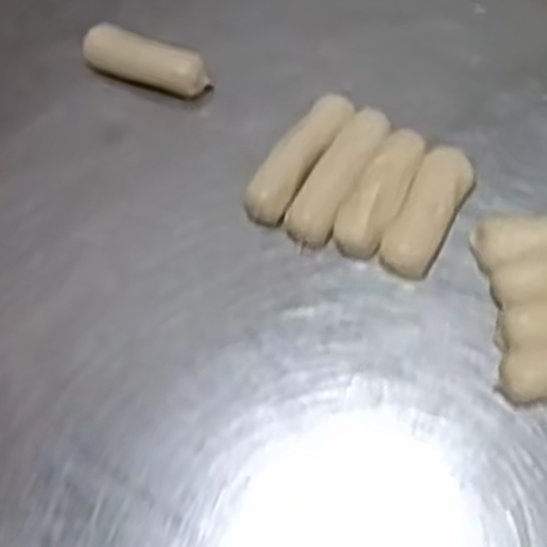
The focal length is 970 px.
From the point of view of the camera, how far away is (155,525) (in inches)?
26.08

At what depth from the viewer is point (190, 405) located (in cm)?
69.1

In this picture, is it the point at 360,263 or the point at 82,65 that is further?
the point at 82,65

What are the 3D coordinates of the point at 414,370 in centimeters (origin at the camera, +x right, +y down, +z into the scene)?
(9.9, 6.7, 67.9)

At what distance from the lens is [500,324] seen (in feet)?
2.175

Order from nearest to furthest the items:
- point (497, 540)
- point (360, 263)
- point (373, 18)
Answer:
1. point (497, 540)
2. point (360, 263)
3. point (373, 18)

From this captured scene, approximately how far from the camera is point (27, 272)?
0.755 meters

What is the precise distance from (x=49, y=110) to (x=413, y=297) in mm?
343

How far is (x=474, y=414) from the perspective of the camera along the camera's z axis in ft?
2.164

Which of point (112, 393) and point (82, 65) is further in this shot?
point (82, 65)

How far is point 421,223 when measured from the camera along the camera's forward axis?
0.694 m

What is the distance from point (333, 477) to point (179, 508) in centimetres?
10.2

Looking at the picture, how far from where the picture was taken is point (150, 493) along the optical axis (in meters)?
0.670

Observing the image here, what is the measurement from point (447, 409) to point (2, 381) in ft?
1.018

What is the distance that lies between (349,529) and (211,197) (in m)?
0.262

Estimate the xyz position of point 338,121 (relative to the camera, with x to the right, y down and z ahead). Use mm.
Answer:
(49, -115, 723)

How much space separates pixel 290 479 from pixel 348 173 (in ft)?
0.718

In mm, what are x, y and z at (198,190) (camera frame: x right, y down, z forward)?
(-57, -65, 755)

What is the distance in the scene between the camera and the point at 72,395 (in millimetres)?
702

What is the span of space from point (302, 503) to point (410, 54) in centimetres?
36.4

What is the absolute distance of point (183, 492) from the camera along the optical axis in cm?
66.8

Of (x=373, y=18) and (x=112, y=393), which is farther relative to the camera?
(x=373, y=18)

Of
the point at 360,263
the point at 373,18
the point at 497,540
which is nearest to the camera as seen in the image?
the point at 497,540
